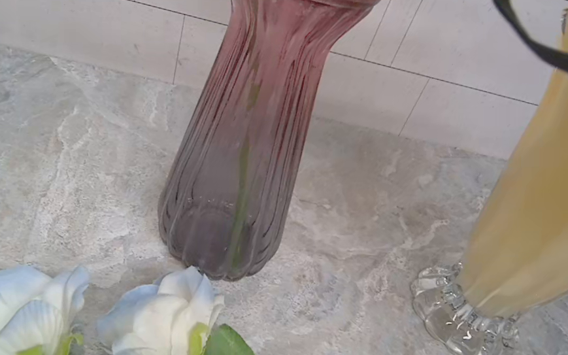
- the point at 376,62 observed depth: 60.2 cm
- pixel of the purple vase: 244,116
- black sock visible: N
